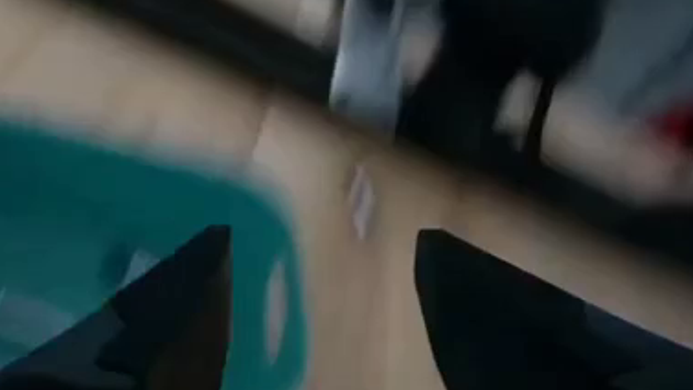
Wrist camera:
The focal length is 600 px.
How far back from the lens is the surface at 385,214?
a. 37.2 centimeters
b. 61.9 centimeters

a

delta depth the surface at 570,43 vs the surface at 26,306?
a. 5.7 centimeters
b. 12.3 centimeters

b

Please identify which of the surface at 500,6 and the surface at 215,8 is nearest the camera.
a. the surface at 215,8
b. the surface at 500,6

b

